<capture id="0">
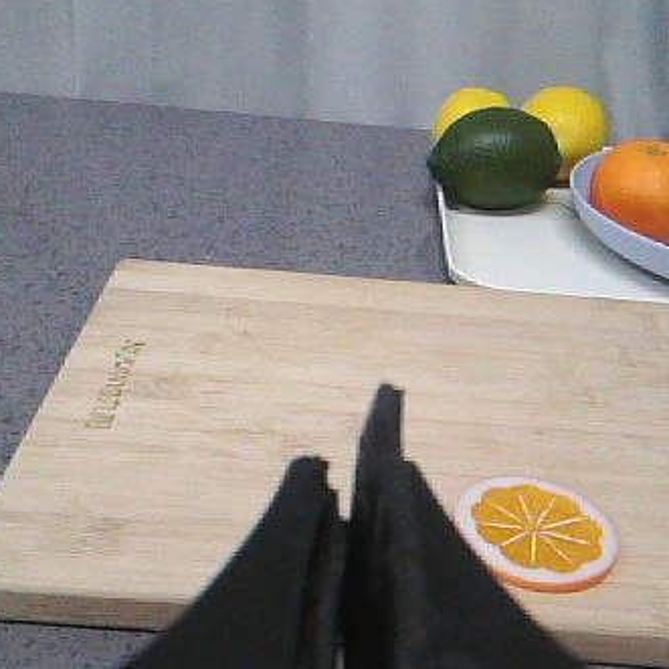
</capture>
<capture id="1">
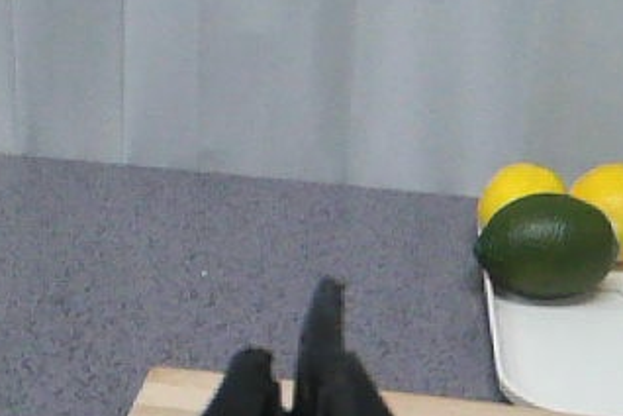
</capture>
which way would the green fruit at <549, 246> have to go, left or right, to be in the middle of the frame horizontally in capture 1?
left
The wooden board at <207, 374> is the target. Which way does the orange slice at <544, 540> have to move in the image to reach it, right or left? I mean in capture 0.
left
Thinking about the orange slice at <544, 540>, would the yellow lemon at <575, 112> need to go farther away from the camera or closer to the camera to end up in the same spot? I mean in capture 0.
closer
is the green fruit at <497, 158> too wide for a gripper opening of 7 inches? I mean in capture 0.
No.
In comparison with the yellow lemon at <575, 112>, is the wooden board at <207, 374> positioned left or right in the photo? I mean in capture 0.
left
